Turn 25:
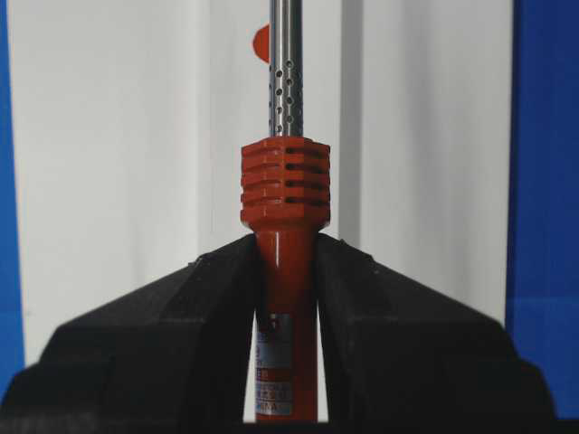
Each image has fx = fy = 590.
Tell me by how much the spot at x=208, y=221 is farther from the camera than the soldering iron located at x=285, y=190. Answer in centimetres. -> 11.8cm
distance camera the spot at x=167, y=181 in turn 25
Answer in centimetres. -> 26.3cm
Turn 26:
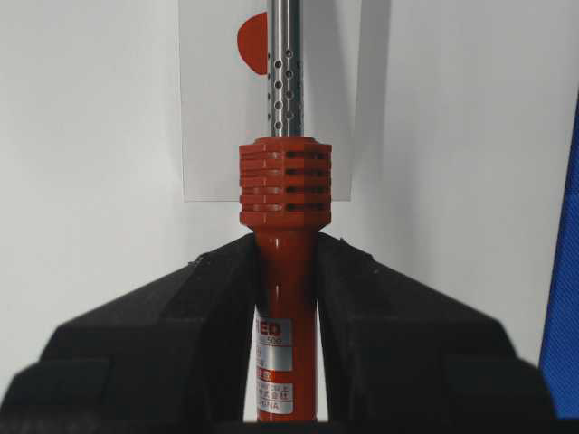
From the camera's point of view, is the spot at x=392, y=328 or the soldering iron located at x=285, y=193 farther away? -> the soldering iron located at x=285, y=193
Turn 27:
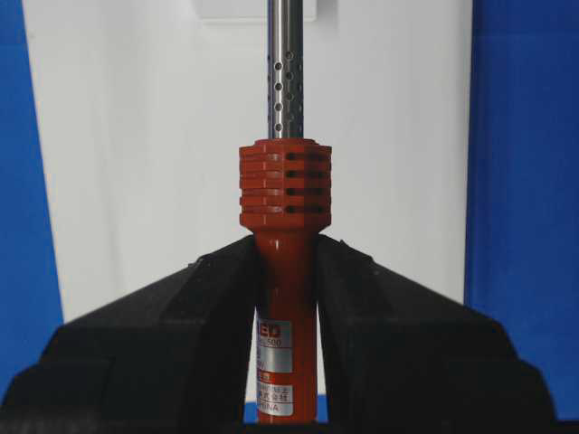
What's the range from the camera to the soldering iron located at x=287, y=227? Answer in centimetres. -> 14.6cm
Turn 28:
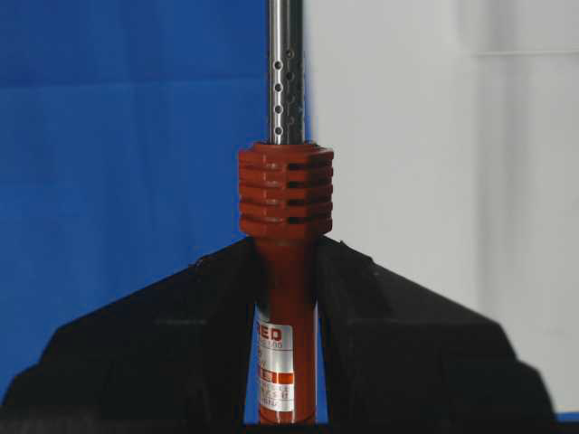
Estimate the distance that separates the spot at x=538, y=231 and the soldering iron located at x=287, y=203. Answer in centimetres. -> 23.0cm
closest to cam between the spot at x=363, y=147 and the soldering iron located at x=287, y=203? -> the soldering iron located at x=287, y=203
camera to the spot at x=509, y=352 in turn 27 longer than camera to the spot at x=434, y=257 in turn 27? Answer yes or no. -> no
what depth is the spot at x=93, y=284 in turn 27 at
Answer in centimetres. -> 32.3cm
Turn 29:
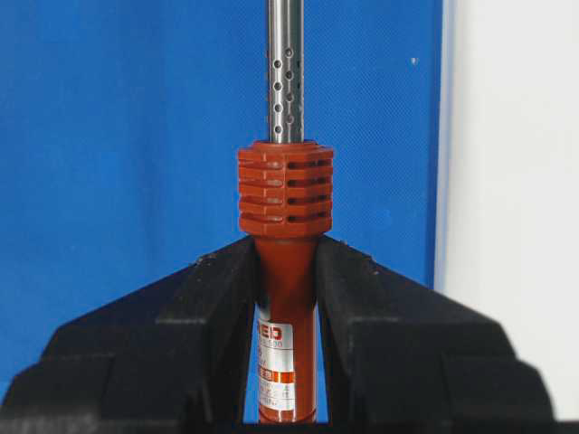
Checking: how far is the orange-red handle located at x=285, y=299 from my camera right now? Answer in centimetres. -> 15.0cm
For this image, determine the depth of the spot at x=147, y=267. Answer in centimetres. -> 26.6cm
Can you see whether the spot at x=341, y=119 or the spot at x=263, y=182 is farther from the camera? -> the spot at x=341, y=119
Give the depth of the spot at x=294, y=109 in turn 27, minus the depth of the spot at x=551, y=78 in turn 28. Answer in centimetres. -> -15.2cm
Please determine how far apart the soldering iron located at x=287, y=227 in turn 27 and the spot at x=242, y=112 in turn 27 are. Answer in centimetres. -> 17.2cm
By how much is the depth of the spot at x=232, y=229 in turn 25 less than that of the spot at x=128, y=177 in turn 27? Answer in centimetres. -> 4.8cm
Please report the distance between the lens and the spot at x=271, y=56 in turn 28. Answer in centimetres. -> 14.6cm
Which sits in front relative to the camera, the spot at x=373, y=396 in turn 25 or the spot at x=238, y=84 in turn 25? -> the spot at x=373, y=396 in turn 25
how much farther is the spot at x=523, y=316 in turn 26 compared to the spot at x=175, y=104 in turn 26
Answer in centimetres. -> 3.5cm
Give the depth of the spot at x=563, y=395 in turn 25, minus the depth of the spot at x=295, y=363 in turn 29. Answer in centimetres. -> 13.6cm
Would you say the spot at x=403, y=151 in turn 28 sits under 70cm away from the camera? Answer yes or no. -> yes
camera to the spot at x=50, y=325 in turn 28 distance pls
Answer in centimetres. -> 35.1cm
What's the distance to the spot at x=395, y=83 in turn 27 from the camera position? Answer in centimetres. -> 30.6cm
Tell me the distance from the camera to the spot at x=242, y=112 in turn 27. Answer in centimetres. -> 30.6cm
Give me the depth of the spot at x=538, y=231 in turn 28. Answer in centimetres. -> 32.7cm
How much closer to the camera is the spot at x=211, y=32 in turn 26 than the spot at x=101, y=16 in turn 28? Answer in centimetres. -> 14.7cm
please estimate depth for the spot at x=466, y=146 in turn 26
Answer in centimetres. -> 21.0cm
